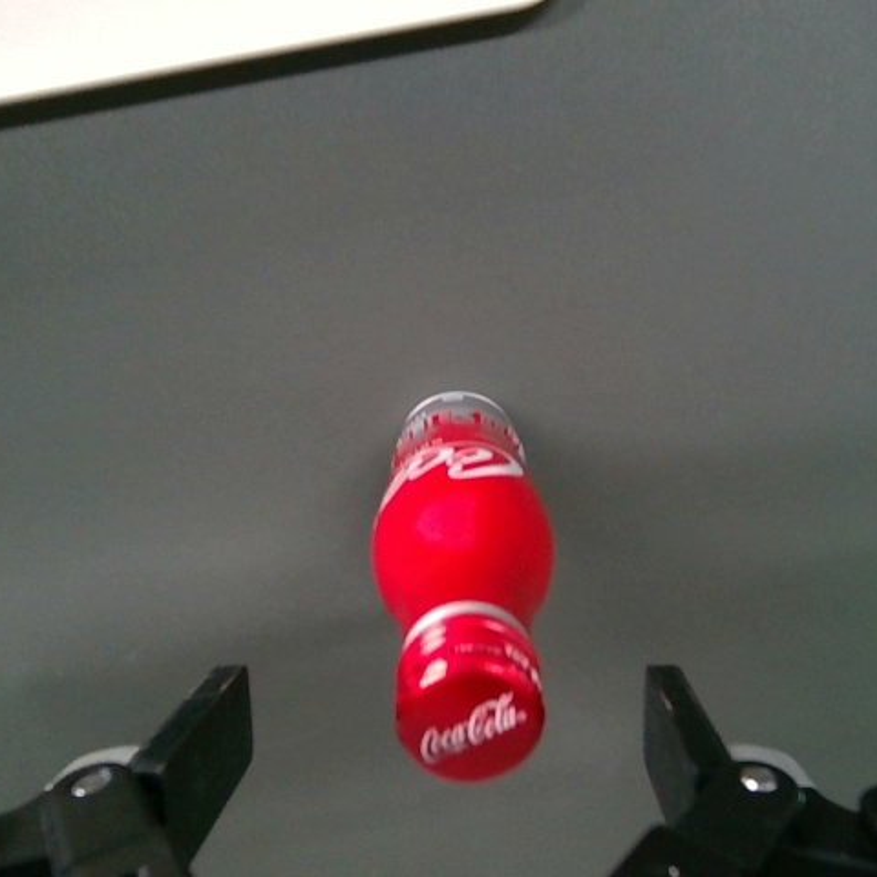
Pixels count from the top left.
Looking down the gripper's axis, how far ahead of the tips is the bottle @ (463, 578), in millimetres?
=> 23
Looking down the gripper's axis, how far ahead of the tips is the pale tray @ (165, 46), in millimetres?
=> 125
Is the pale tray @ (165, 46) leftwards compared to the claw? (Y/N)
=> Y
